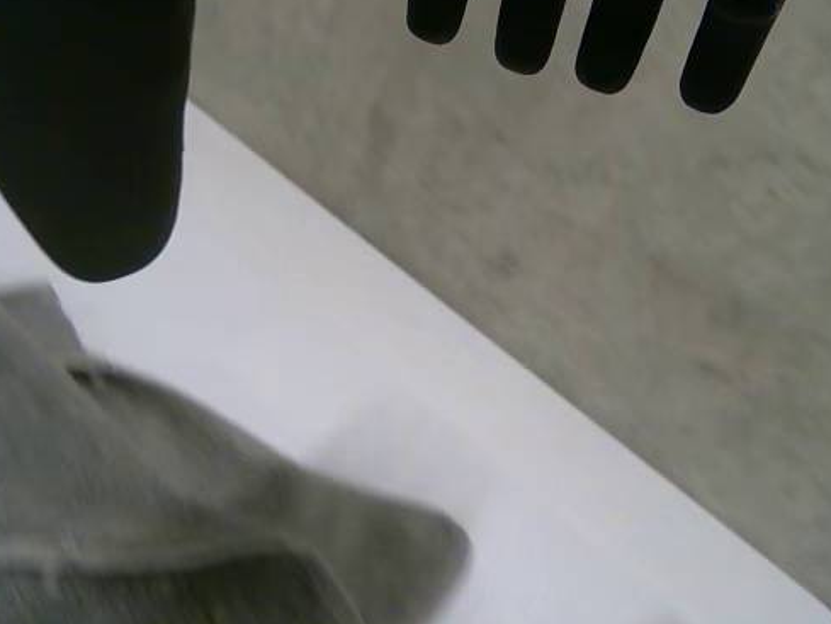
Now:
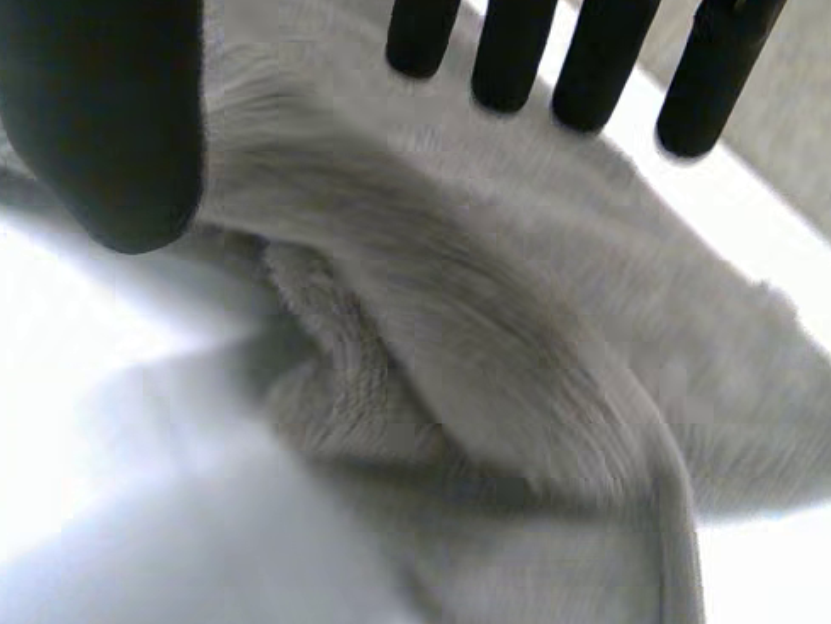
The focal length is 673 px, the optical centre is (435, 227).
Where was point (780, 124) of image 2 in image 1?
[431, 237]
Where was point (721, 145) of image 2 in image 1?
[390, 257]
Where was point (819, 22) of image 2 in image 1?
[444, 154]
